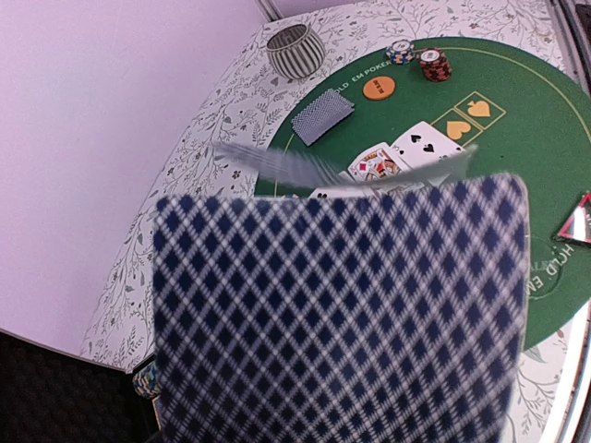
Depth-wise, pixel (516, 57) exceeds pixel (459, 224) by 28 centimeters.
As for pixel (352, 80) and pixel (240, 217), the farther away is pixel (352, 80).
The camera sees pixel (113, 112) at a depth of 51 centimeters.
The distance from the camera to pixel (126, 402) is 33 centimeters.
Along the camera's viewing axis, pixel (99, 231) is 53 centimeters out.
Measured in 3D, the distance from pixel (459, 224) to pixel (126, 402) is 45 centimeters.
